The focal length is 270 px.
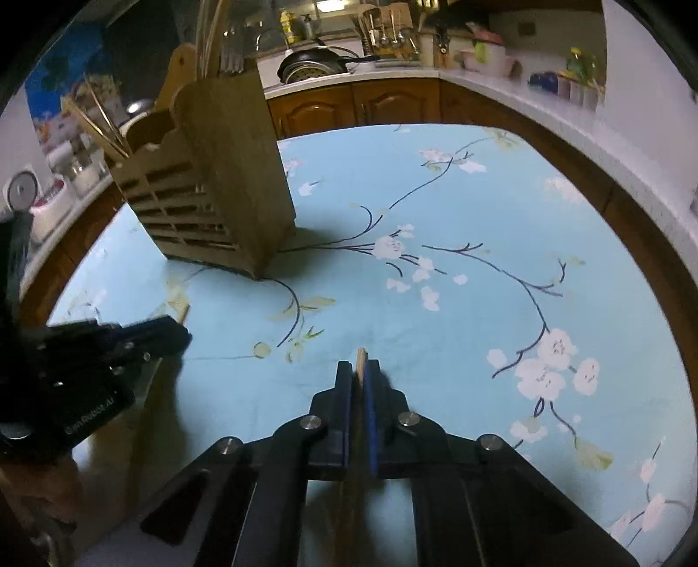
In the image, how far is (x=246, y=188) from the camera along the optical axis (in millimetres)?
138

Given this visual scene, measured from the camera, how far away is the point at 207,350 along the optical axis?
0.458 feet

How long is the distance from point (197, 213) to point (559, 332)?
0.217m

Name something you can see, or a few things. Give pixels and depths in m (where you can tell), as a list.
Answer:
- white counter (523, 87)
- thin wooden utensil (361, 362): 0.118 m

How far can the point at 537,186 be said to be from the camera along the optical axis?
0.643 ft

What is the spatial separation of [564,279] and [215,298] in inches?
8.99

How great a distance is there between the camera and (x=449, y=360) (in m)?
0.115

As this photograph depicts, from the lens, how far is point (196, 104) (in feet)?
0.283

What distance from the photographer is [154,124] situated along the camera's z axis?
0.369 feet

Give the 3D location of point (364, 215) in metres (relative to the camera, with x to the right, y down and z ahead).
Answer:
(0.009, -0.062, 0.192)

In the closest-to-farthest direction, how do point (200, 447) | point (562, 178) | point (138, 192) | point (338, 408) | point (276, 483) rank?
point (276, 483) → point (338, 408) → point (200, 447) → point (138, 192) → point (562, 178)

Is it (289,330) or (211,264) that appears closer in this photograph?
(289,330)

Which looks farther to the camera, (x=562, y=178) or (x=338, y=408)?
(x=562, y=178)

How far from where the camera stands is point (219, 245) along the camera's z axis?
15.8 cm

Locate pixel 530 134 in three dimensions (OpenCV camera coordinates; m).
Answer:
(0.305, -0.281, 0.318)

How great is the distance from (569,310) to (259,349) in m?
0.176

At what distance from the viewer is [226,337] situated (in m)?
0.143

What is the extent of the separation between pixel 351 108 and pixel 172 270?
941mm
